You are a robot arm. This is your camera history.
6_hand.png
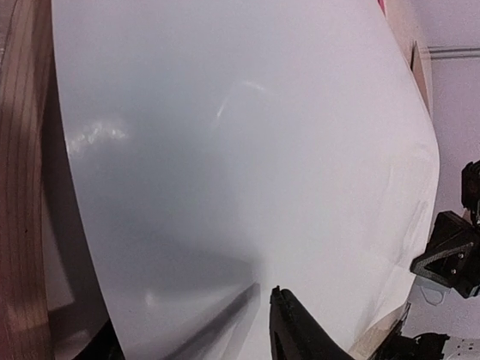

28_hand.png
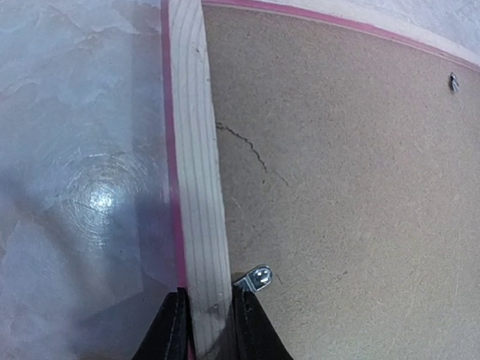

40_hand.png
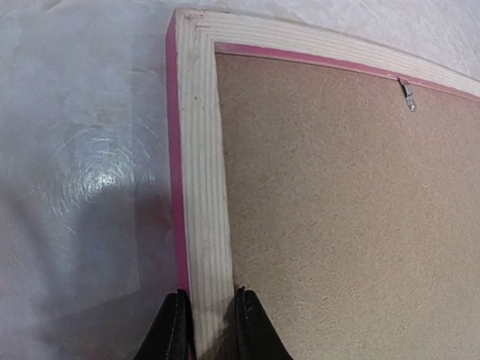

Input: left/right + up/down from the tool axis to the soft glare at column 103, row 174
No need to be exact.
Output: To point right at the soft glare at column 103, row 174, I need to shift 37 millimetres to the left and 35 millimetres up.
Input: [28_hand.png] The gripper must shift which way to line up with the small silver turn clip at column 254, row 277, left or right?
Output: Measured against the claw, the small silver turn clip at column 254, row 277 lies right.
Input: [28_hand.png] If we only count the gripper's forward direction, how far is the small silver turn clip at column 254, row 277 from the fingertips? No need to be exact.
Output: Moving straight along its axis, the tool tip reaches the level of the small silver turn clip at column 254, row 277 after 12 millimetres.
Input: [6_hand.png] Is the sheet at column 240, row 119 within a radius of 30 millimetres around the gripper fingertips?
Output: No.
